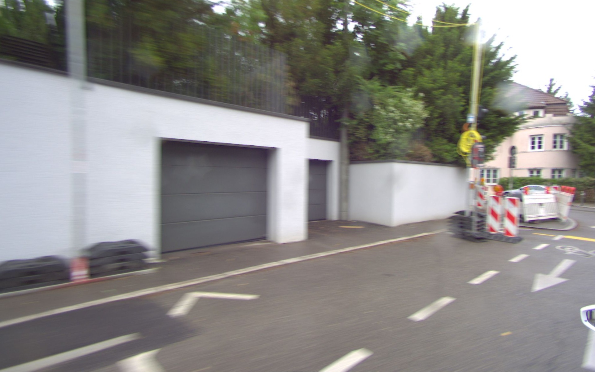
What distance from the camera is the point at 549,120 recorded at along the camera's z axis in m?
28.6

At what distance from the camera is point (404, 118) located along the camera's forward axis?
10.3m

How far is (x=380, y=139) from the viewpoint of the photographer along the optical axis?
10132 millimetres

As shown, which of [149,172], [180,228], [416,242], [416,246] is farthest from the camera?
[416,242]

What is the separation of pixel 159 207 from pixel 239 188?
1730mm

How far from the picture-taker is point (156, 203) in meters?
5.52

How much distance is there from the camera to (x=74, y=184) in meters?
4.19

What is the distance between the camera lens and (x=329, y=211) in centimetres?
1109

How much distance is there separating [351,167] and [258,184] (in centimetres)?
498

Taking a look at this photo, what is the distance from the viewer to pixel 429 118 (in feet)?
37.5

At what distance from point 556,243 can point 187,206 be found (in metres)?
9.06

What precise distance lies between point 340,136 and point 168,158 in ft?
21.9

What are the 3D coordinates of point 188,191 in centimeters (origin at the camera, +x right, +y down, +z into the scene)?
(-218, 7, 599)

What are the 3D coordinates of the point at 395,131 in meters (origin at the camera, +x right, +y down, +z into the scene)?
(3.21, -1.81, 10.17)

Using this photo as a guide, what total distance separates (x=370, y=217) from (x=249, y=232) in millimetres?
5002

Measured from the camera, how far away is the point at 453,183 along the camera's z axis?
12.9 metres

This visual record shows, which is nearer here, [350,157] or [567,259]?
[567,259]

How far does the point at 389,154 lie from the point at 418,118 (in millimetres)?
1465

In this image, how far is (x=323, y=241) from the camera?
23.4ft

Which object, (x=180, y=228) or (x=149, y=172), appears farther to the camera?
(x=180, y=228)

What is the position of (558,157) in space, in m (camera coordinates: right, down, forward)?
(24.17, -2.71, 28.47)

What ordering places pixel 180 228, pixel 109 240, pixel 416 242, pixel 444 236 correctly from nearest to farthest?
pixel 109 240 < pixel 180 228 < pixel 416 242 < pixel 444 236

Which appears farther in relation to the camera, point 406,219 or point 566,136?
point 566,136
